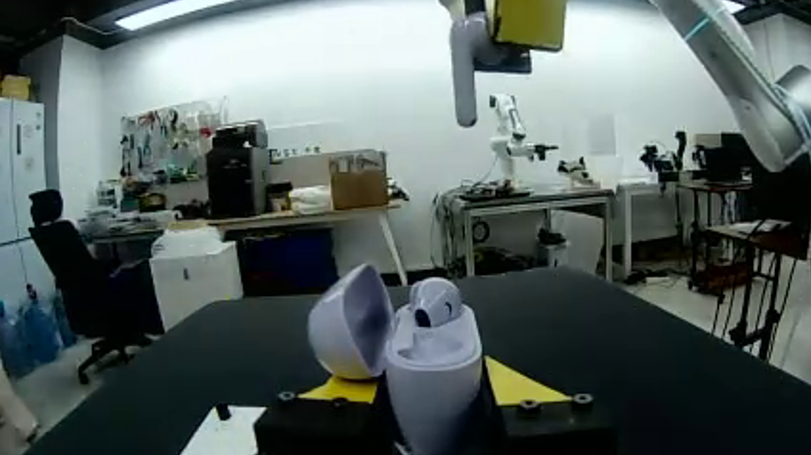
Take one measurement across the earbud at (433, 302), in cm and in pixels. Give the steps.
True span ≈ 1.5 cm
Opposite edges: (410, 302), (461, 302)
Apparent span = 461 - 410 = 51 px
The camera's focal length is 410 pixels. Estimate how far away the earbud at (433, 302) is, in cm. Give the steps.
Distance = focal length × true span / apparent span = 410 × 1.5 / 51 = 12.1 cm
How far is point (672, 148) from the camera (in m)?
3.166
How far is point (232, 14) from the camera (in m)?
2.865
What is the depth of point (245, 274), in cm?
253.0
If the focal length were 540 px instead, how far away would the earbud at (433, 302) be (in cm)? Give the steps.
Distance = focal length × true span / apparent span = 540 × 1.5 / 51 = 15.9 cm
